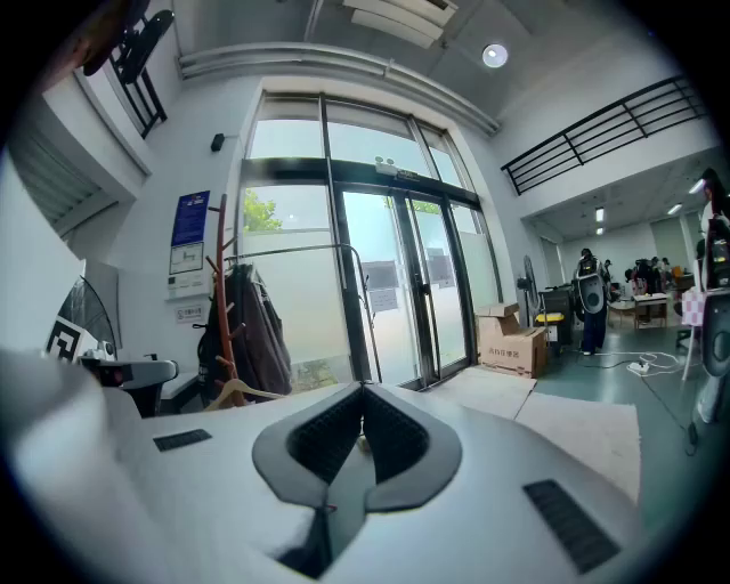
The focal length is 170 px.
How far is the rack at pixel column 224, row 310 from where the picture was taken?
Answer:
0.61 metres
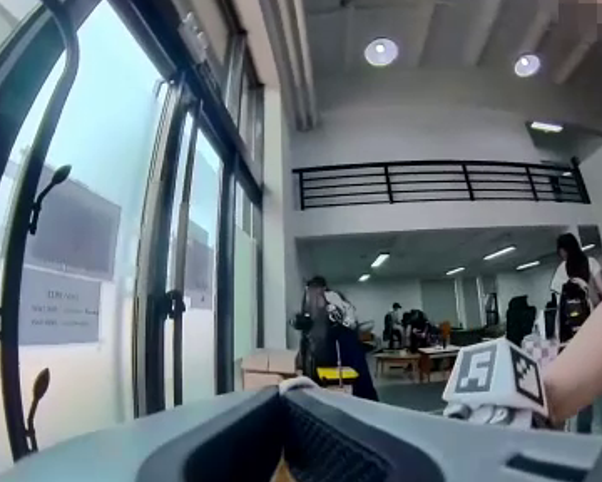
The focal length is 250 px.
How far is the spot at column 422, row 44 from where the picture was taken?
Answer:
4.22 metres
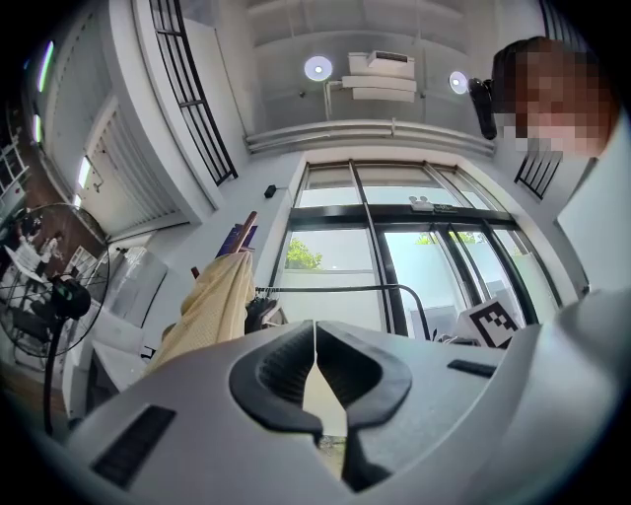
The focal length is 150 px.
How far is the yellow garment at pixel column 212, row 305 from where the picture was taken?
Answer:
0.31 metres
